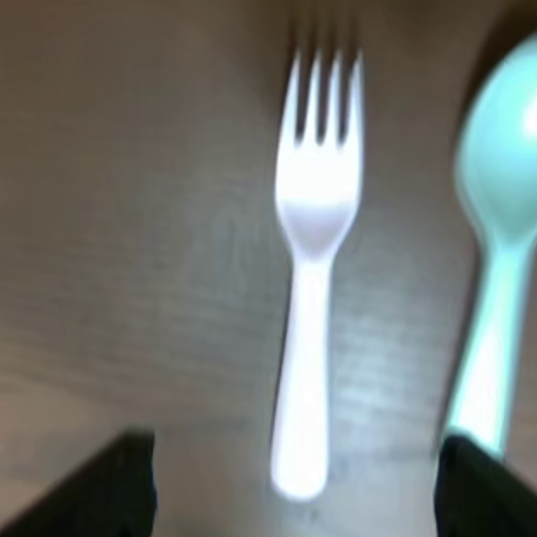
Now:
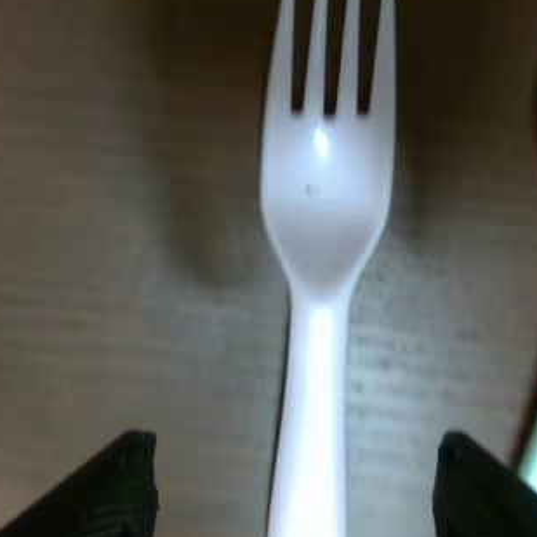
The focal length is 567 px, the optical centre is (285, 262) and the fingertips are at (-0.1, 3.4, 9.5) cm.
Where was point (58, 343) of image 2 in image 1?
[129, 292]
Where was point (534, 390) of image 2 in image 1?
[460, 334]
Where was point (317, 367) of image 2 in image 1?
[310, 313]
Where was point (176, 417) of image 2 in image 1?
[209, 350]
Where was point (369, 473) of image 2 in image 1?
[347, 396]
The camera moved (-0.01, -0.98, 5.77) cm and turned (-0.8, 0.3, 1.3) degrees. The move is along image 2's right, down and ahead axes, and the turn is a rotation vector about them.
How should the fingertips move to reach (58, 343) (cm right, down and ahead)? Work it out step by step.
Same point in image 1: (129, 292)
Lens distortion: small
Corrected for the turn = (129, 292) rotated by (0.8, -0.3, -1.3) degrees = (127, 288)
Parallax in x = 127 - 58 = 69 px
Pixels from centre = 127 - 285 = -158 px
Depth = (focal length * move right - pixels from centre * move ahead) / parallax = (567 * (-0.01) - (-158) * 5.77) / 69 = (-5.67 - (-911.66)) / 69 = 905.99 / 69 = 13.1 cm
Right of the camera = (x - centre x) * depth / focal length = (58 - 285) * 13.1 / 567 = -5.2 cm
Down from the camera = (y - centre y) * depth / focal length = (343 - 262) * 13.1 / 567 = 1.9 cm
From the fingertips = (right, down, depth) - fingertips = (-5.2, 1.9, 13.1) - (-0.1, 3.4, 9.5) = (-5.1, -1.5, 3.6) cm
Would the fingertips close on that exact spot? no
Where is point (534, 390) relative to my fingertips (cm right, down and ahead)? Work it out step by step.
Same point in image 1: (460, 334)
Lens distortion: small
Corrected for the turn = (460, 334) rotated by (0.8, -0.3, -1.3) degrees = (458, 322)
Parallax in x = 458 - 534 = -76 px
Pixels from centre = 458 - 285 = 173 px
Depth = (focal length * move right - pixels from centre * move ahead) / parallax = (567 * (-0.01) - 173 * 5.77) / (-76) = (-5.67 - 998.21) / (-76) = -1003.88 / (-76) = 13.2 cm
Right of the camera = (x - centre x) * depth / focal length = (534 - 285) * 13.2 / 567 = 5.8 cm
Down from the camera = (y - centre y) * depth / focal length = (390 - 262) * 13.2 / 567 = 3.0 cm
From the fingertips = (right, down, depth) - fingertips = (5.8, 3.0, 13.2) - (-0.1, 3.4, 9.5) = (5.9, -0.4, 3.7) cm
Would the fingertips close on that exact spot? no
